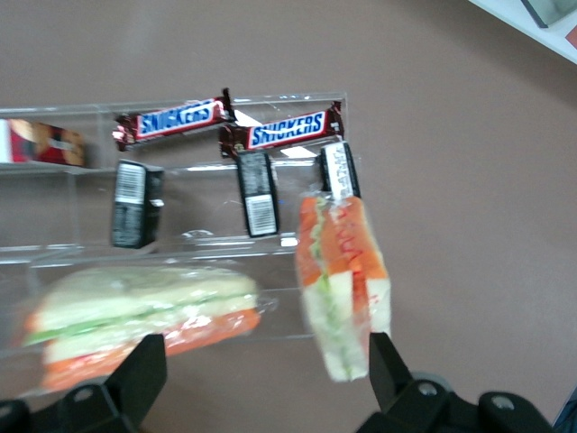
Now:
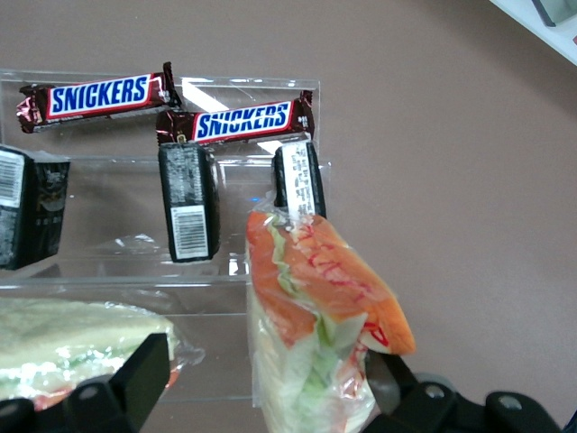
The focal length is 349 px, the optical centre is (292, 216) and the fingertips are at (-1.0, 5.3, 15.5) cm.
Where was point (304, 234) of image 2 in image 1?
[340, 214]
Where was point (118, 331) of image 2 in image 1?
[223, 282]
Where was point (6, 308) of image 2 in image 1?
[144, 271]
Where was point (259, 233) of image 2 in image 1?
[308, 213]
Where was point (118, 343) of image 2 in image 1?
[223, 291]
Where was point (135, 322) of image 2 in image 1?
[230, 278]
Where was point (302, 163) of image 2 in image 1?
[341, 158]
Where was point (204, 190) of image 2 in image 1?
[270, 183]
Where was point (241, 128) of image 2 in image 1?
[286, 135]
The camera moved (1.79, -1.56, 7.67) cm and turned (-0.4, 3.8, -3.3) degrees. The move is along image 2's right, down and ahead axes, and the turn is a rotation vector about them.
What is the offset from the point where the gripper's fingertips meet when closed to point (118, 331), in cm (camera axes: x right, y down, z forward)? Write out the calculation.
Same point in image 1: (223, 282)
Lens distortion: small
Corrected for the turn = (223, 282) rotated by (0.4, -3.8, 3.3) degrees = (195, 276)
Disparity in x = 195 - 118 = 77 px
Pixels from centre = 195 - 292 = -97 px
Depth = (focal length * move right - pixels from centre * move ahead) / disparity = (349 * 1.79 - (-97) * 7.67) / 77 = (624.71 - (-743.99)) / 77 = 1368.7 / 77 = 17.8 cm
Right of the camera = (x - centre x) * depth / focal length = (118 - 292) * 17.8 / 349 = -8.9 cm
Down from the camera = (y - centre y) * depth / focal length = (331 - 216) * 17.8 / 349 = 5.9 cm
From the fingertips = (right, down, depth) - fingertips = (-8.9, 5.9, 17.8) - (-1.0, 5.3, 15.5) = (-7.9, 0.6, 2.3) cm
If I closed now, would that point be between the fingertips? no
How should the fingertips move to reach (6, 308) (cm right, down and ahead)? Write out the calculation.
Same point in image 1: (144, 271)
Lens distortion: small
Corrected for the turn = (144, 271) rotated by (0.4, -3.8, 3.3) degrees = (113, 261)
Disparity in x = 113 - 6 = 107 px
Pixels from centre = 113 - 292 = -179 px
Depth = (focal length * move right - pixels from centre * move ahead) / disparity = (349 * 1.79 - (-179) * 7.67) / 107 = (624.71 - (-1372.93)) / 107 = 1997.64 / 107 = 18.7 cm
Right of the camera: about -15.5 cm
Down from the camera: about 5.0 cm
From the fingertips = (right, down, depth) - fingertips = (-15.5, 5.0, 18.7) - (-1.0, 5.3, 15.5) = (-14.5, -0.3, 3.2) cm
If I closed now, would that point be between the fingertips? no
